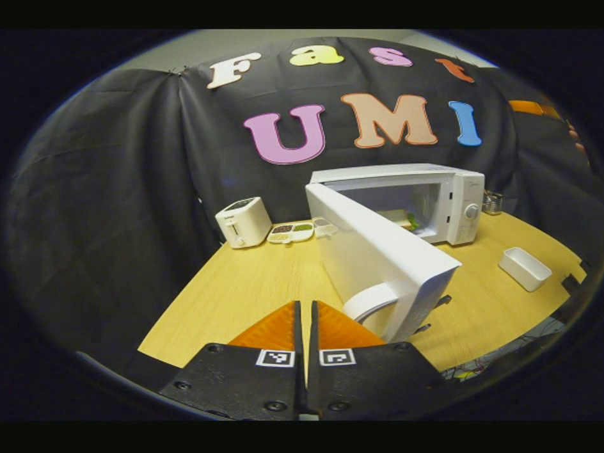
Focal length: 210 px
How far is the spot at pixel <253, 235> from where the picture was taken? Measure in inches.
The spot at pixel <253, 235> lies at roughly 26.1 inches from the camera.

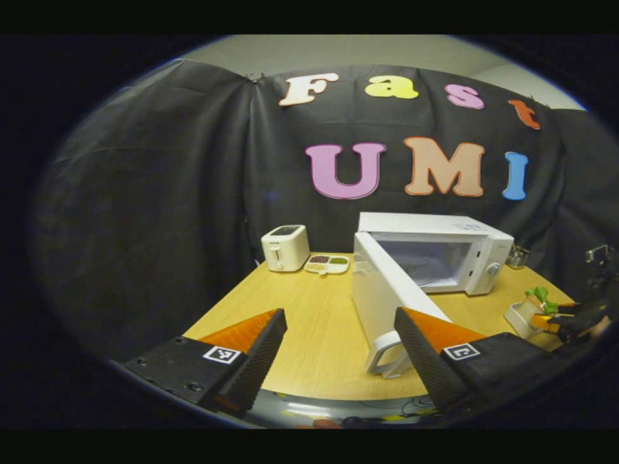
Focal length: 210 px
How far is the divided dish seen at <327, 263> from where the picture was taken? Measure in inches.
The divided dish seen at <327, 263> lies at roughly 30.8 inches from the camera.

